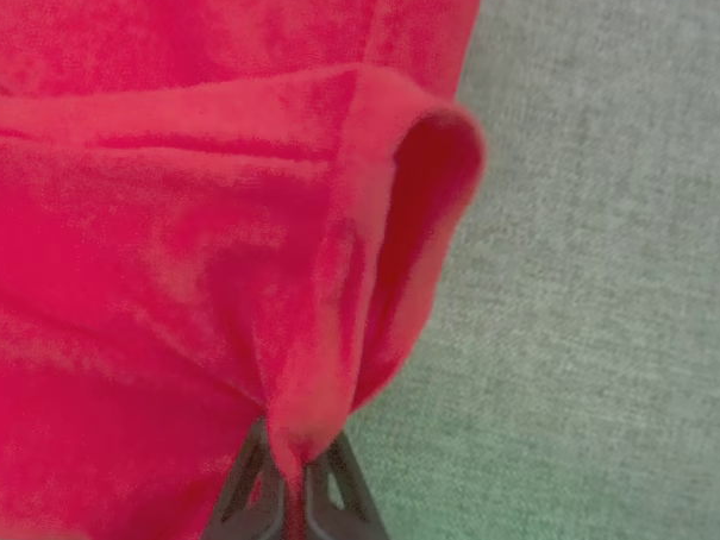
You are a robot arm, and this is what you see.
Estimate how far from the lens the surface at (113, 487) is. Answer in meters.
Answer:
The surface at (113, 487) appears at a camera distance of 0.093m.
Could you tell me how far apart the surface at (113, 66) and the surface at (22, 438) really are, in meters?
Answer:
Between the surface at (113, 66) and the surface at (22, 438), the distance is 0.069m.
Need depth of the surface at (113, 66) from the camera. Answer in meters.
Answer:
The surface at (113, 66) is at a depth of 0.107m.
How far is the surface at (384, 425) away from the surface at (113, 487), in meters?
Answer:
Going straight from the surface at (384, 425) to the surface at (113, 487) covers 0.049m.
